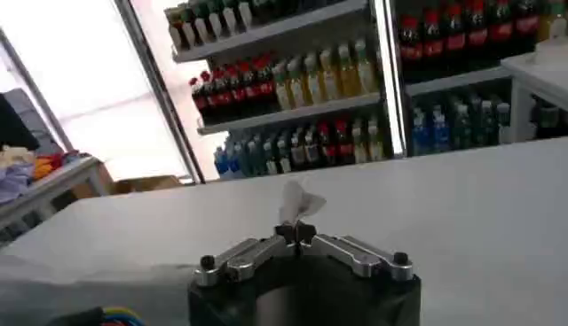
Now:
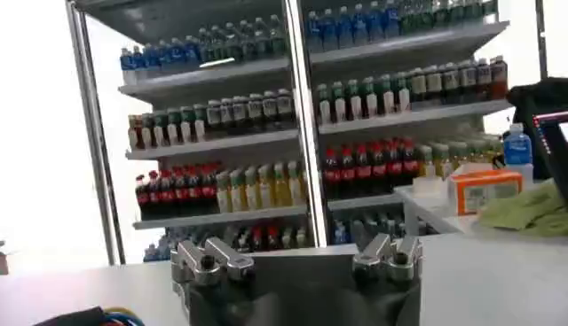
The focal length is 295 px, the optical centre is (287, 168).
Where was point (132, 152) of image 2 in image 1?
[179, 54]
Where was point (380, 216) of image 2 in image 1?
[470, 97]
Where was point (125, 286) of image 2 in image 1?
[207, 211]
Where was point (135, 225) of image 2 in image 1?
[199, 131]
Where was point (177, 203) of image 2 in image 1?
[235, 104]
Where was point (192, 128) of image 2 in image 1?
[236, 14]
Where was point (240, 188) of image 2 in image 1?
[301, 80]
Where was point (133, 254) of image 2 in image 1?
[204, 158]
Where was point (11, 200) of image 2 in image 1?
[89, 116]
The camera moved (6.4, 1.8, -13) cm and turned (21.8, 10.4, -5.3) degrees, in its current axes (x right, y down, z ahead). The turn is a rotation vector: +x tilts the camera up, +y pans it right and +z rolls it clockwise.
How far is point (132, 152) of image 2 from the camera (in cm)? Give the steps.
Same point in image 1: (179, 54)
Lens distortion: small
Without the rotation = (179, 54) rotated by (-21.8, -10.4, 5.3) degrees = (131, 156)
Disparity in y = 156 − 152 = 4 px, too small to triangulate
Estimated depth ≈ 148.2 cm
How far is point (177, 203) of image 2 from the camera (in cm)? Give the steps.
Same point in image 1: (235, 104)
Lens distortion: small
Without the rotation = (235, 104) rotated by (-21.8, -10.4, 5.3) degrees = (179, 210)
Disparity in y = 210 − 203 = 7 px, too small to triangulate
Estimated depth ≈ 146.9 cm
